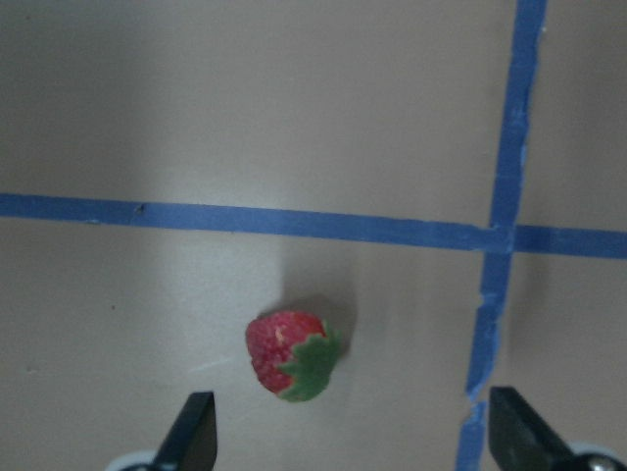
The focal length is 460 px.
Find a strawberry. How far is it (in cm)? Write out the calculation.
Pixel: (292, 345)
Opposite edges: (292, 311), (292, 401)
Span in the image = 401 - 311 = 90 px
Physical span: about 3.2 cm
Distance = focal length * physical span / span in the image = 460 * 3.2 / 90 = 16.4 cm
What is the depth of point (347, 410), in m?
0.18
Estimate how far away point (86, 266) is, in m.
0.18
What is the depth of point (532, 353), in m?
0.17
